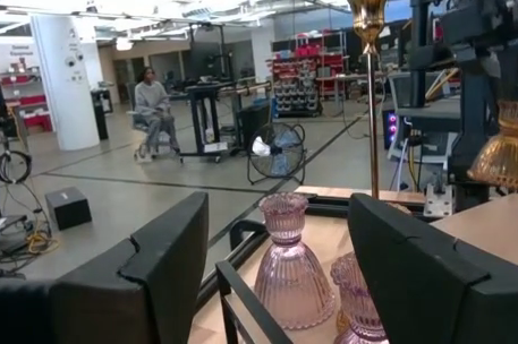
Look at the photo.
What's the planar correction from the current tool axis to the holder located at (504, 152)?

255 mm to the right; 81 mm down.

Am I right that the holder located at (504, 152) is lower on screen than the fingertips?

No.

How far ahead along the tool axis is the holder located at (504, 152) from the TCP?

253 mm.

